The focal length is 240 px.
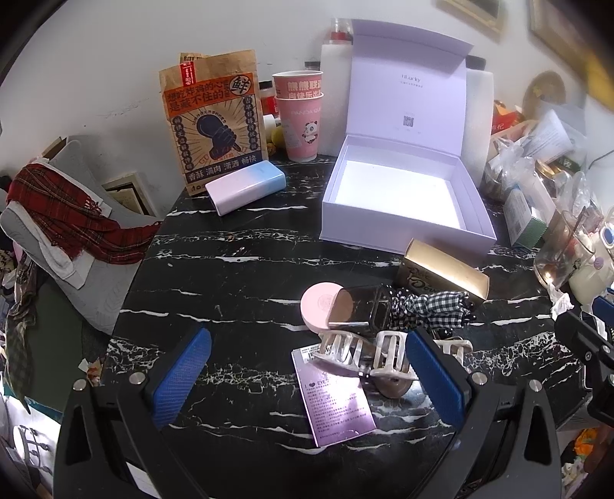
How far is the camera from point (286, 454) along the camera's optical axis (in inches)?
5.98

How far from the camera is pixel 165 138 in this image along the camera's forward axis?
61.6 cm

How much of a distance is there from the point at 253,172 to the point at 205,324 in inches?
9.78

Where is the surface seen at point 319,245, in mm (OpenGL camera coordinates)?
(17, 19, -299)

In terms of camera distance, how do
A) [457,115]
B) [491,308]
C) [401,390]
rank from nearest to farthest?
[401,390], [491,308], [457,115]

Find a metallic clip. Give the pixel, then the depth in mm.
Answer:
[337,363], 173 mm

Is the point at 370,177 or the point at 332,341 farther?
the point at 370,177

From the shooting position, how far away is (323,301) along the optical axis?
224 mm

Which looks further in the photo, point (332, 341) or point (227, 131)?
point (227, 131)

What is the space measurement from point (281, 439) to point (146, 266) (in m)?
0.289

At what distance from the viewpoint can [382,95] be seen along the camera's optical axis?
0.338m

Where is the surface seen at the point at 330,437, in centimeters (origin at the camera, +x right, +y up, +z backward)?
(2.2, -15.4, -16.0)

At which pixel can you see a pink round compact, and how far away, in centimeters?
(320, 303), 22.3 centimeters

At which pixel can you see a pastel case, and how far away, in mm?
(245,188), 335 mm

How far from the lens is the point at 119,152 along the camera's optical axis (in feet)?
2.078

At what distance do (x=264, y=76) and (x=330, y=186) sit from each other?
18.67 inches

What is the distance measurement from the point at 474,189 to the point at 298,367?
0.353 metres

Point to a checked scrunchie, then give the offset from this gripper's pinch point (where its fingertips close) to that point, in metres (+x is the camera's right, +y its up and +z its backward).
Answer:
[433, 304], offset (0.108, -0.004, -0.046)

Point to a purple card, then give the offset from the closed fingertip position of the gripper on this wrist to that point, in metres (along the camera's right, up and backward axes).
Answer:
[338, 399], offset (0.029, -0.090, -0.052)

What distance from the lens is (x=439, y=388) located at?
7.0 centimetres

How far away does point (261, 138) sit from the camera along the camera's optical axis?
0.361 meters

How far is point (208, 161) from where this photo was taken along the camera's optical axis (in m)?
0.348
